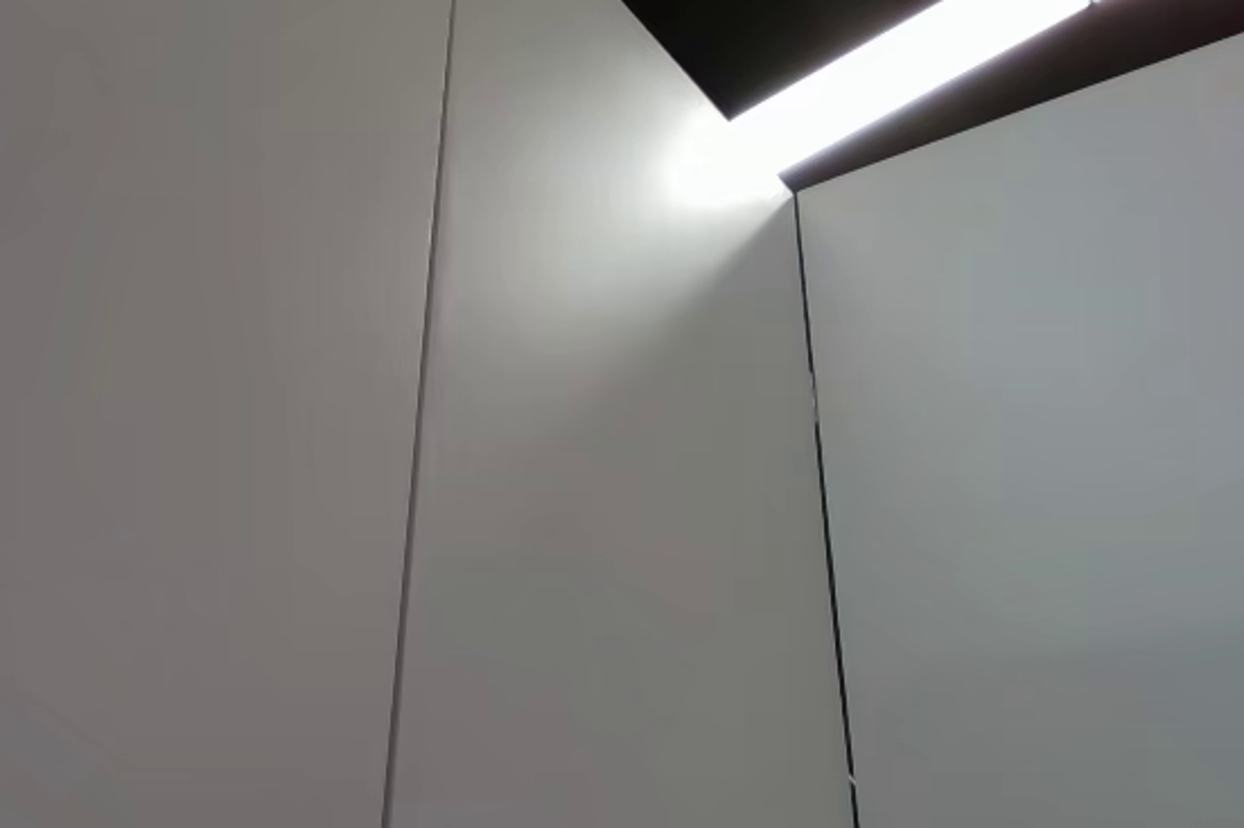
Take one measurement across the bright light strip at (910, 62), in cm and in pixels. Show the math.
Real size ≈ 14.6 cm
Edge pixels: (893, 29), (926, 91)
Size in the image = √((926 - 893)² + (91 - 29)²) = 70 px
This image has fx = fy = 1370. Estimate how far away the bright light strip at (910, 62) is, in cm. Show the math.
Depth = focal length × real size / size in the image = 1370 × 14.6 / 70 = 285.7 cm
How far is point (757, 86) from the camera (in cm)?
295.1
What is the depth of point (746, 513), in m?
0.915
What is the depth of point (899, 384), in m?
1.041
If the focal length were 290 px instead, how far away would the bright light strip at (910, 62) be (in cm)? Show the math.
Depth = focal length × real size / size in the image = 290 × 14.6 / 70 = 60.5 cm
